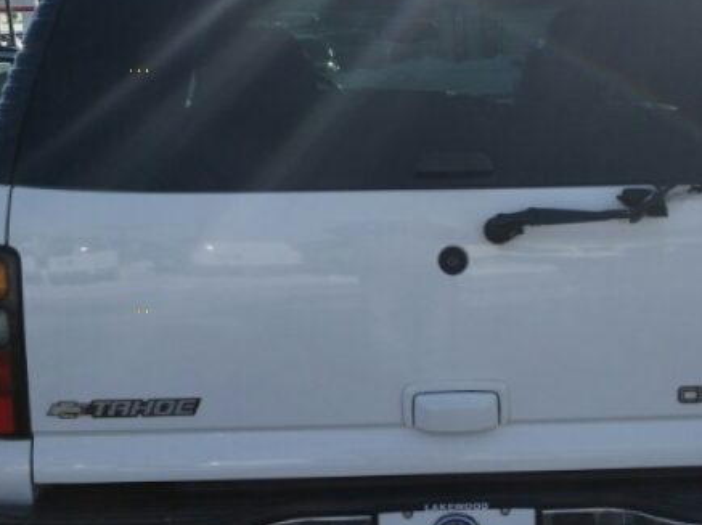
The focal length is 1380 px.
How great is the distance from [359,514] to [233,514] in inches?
10.4

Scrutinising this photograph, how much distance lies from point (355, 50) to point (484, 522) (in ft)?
3.86

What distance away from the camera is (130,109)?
9.90 feet

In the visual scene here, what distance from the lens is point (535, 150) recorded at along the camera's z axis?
292 cm

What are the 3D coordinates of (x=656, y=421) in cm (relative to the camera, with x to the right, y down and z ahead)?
(66, 34, 295)

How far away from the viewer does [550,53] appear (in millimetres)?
3156

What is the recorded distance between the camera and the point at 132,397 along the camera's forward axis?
2961 millimetres

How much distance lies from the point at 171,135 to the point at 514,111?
2.44ft

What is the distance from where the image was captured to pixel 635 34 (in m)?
3.13

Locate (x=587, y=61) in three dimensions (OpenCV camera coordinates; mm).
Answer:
(536, -457, 3110)

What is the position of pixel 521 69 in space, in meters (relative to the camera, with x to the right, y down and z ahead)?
(0.41, -0.47, 3.31)

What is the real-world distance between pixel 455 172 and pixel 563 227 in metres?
0.25

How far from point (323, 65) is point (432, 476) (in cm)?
102

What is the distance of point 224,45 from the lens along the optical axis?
3.10 metres

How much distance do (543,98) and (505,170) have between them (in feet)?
0.83

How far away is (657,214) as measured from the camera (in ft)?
9.34

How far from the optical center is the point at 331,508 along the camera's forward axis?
9.70 feet

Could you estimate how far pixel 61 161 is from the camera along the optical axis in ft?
9.76
